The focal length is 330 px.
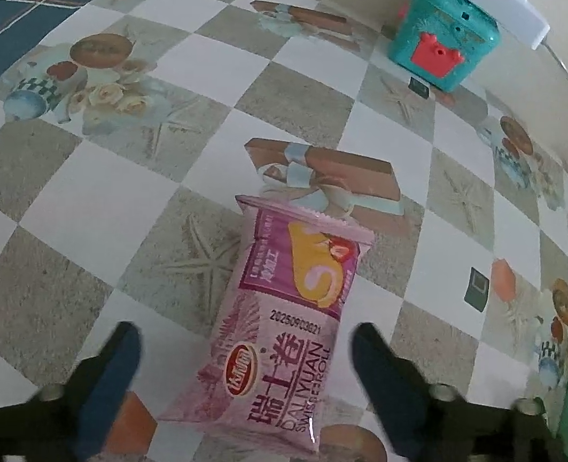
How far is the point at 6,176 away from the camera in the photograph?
134 millimetres

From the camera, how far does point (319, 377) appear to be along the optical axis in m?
0.110

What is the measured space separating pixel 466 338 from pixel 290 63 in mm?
217

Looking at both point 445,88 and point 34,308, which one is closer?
point 34,308

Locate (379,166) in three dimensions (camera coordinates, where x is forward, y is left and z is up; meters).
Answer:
(0.198, -0.061, 0.040)

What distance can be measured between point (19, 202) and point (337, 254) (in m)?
0.162

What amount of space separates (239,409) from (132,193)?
0.113 meters

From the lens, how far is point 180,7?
8.75 inches

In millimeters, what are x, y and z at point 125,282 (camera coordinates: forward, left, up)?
(134, 71, -23)

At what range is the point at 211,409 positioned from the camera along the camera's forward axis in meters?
0.099

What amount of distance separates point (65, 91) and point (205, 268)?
15.2 cm

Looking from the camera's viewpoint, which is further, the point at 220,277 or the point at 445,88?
the point at 445,88

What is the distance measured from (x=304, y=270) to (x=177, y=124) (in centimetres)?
11.4

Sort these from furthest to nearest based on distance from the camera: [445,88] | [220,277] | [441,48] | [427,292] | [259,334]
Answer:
[445,88] > [441,48] > [427,292] > [220,277] > [259,334]

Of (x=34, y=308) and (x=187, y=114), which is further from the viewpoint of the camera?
(x=187, y=114)

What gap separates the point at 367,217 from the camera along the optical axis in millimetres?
180

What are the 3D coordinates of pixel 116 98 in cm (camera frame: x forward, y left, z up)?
(17.1, 10.1, 8.3)

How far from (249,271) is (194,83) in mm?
137

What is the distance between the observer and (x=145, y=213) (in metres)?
0.149

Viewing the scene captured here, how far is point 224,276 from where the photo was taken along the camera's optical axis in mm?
148

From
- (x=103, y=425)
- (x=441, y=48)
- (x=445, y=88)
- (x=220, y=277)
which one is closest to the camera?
(x=103, y=425)

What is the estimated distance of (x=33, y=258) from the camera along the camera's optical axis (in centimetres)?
12.5

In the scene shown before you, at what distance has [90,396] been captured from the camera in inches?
2.44
